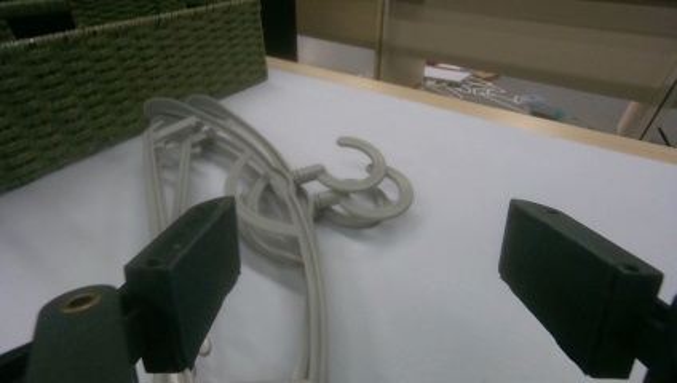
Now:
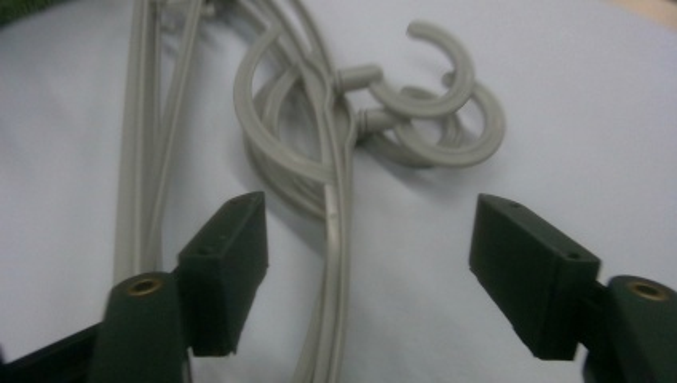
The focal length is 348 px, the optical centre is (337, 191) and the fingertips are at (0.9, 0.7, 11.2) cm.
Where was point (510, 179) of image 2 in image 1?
[427, 226]
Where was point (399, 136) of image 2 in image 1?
[343, 206]
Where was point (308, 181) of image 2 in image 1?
[285, 239]
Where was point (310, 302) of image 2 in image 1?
[299, 330]
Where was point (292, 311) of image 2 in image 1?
[286, 340]
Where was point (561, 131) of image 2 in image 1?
[455, 191]
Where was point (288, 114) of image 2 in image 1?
[263, 209]
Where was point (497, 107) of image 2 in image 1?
[405, 180]
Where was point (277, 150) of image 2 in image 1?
[258, 220]
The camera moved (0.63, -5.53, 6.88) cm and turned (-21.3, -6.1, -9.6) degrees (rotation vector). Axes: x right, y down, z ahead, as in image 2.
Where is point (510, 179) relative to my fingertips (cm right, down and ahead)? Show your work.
In image 1: (427, 226)
Lens distortion: small
Corrected for the turn = (427, 226) rotated by (21.3, 6.1, 9.6) degrees = (474, 113)
Shift in y = 113 - 179 = -66 px
Pixels from centre = 113 - 191 = -78 px
Depth = (focal length × move down - pixels from centre × move ahead) / shift = (348 × (-5.53) - (-78) × 6.88) / (-66) = (-1924.44 - (-536.64)) / (-66) = -1387.8 / (-66) = 21.0 cm
Right of the camera = (x - centre x) × depth / focal length = (510 - 337) × 21.0 / 348 = 10.4 cm
Down from the camera = (y - centre y) × depth / focal length = (179 - 191) × 21.0 / 348 = -0.7 cm
Offset = (right, down, depth) - fingertips = (10.4, -0.7, 21.0) - (0.9, 0.7, 11.2) = (9.5, -1.4, 9.8) cm
Between the fingers? no
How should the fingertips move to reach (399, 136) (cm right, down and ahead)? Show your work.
In image 1: (343, 206)
Lens distortion: small
Corrected for the turn = (343, 206) rotated by (21.3, 6.1, 9.6) degrees = (391, 77)
Shift in y = 77 - 136 = -59 px
Pixels from centre = 77 - 191 = -114 px
Depth = (focal length × move down - pixels from centre × move ahead) / shift = (348 × (-5.53) - (-114) × 6.88) / (-59) = (-1924.44 - (-784.32)) / (-59) = -1140.12 / (-59) = 19.3 cm
Right of the camera = (x - centre x) × depth / focal length = (399 - 337) × 19.3 / 348 = 3.4 cm
Down from the camera = (y - centre y) × depth / focal length = (136 - 191) × 19.3 / 348 = -3.1 cm
Offset = (right, down, depth) - fingertips = (3.4, -3.1, 19.3) - (0.9, 0.7, 11.2) = (2.5, -3.8, 8.1) cm
Between the fingers? no
